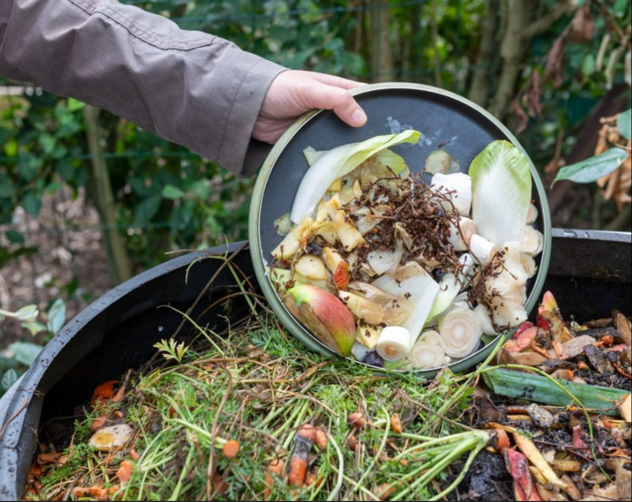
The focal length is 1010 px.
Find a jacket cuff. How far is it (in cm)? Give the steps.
Pixel: (245, 116)
Endpoints: (234, 171), (258, 57)
Size in the image = √((258 - 234)² + (171 - 57)²) = 116 px
True size ≈ 11.3 cm
Distance from the camera = focal length · true size / size in the image = 1010 · 11.3 / 116 = 98.4 cm
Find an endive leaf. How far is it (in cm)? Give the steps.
Pixel: (340, 167)
Endpoints: (290, 215), (410, 129)
Size in the image = √((410 - 290)² + (215 - 129)²) = 148 px
True size ≈ 13.7 cm
Distance from the camera = focal length · true size / size in the image = 1010 · 13.7 / 148 = 93.5 cm
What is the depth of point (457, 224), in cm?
92.9
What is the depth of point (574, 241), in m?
1.046
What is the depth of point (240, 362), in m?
0.915
